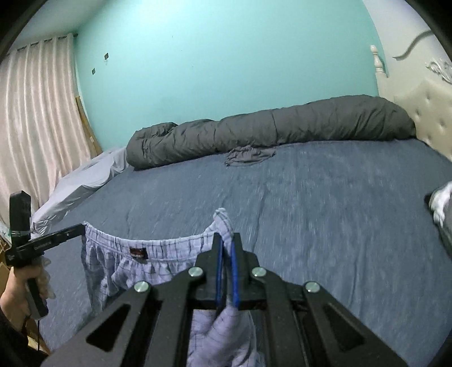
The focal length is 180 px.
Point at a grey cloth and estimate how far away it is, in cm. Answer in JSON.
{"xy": [242, 155], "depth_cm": 74.4}
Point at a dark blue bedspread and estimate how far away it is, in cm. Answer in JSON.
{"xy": [338, 214], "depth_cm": 33.9}
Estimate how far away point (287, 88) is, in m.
0.896
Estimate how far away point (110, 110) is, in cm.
132.5
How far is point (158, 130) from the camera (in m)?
1.061
